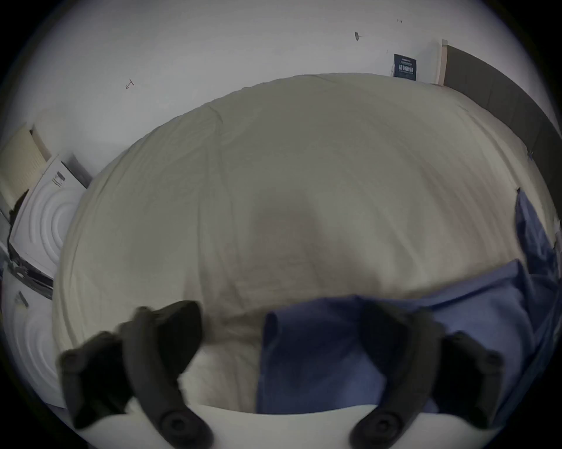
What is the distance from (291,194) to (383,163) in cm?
10.6

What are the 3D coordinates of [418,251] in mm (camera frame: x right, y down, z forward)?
(105, 20, 99)

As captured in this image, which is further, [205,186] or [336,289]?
[205,186]

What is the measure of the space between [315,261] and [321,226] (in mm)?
28

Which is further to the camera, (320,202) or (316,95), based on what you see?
(316,95)

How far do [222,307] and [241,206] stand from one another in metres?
0.087

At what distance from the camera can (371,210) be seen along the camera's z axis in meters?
0.123

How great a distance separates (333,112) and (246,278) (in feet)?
0.883

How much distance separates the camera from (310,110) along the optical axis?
0.235 meters

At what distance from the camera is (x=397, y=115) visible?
202 millimetres

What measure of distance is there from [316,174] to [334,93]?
0.279 metres

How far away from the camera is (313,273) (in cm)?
10.8

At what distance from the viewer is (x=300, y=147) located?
17.9cm

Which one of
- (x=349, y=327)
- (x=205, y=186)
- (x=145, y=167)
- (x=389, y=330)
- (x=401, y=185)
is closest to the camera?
(x=389, y=330)

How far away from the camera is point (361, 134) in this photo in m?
0.177

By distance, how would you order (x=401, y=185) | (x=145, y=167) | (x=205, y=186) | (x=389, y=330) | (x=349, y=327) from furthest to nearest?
(x=145, y=167) → (x=205, y=186) → (x=401, y=185) → (x=349, y=327) → (x=389, y=330)

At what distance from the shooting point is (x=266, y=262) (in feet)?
0.386

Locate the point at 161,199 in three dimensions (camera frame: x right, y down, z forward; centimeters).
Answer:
(-16.0, -3.4, 18.4)

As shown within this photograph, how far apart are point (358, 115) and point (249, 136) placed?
173 mm

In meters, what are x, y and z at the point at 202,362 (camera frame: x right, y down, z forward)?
(-0.057, 0.101, 0.085)

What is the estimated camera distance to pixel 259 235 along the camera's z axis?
13.0cm

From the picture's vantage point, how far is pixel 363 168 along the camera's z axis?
147 mm

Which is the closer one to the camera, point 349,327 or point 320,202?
point 349,327
